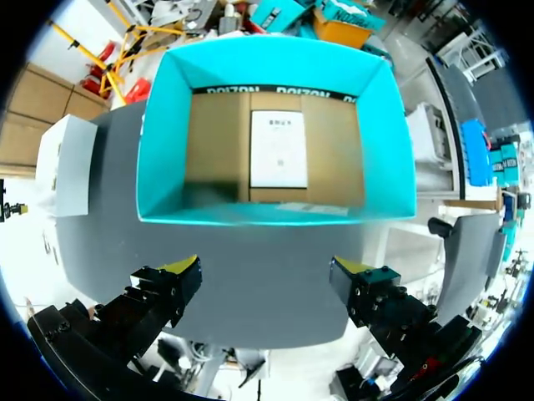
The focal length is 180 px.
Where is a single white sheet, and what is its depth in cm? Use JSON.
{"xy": [279, 149], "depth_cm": 34.5}
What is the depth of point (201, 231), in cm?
34.8
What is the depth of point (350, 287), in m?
0.081
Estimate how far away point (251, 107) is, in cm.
34.3
